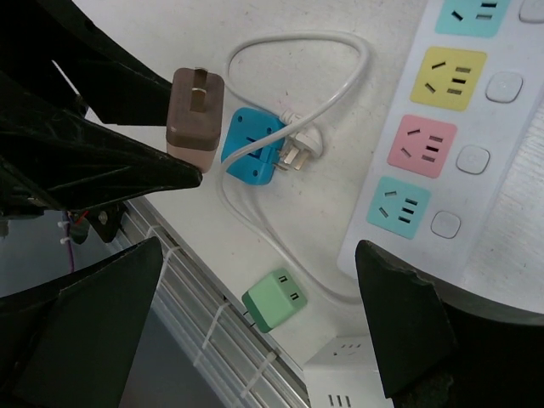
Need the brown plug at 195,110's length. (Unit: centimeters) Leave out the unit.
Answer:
4.9
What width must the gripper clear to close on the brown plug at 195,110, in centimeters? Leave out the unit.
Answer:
2.7
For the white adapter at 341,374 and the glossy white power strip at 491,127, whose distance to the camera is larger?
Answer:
white adapter
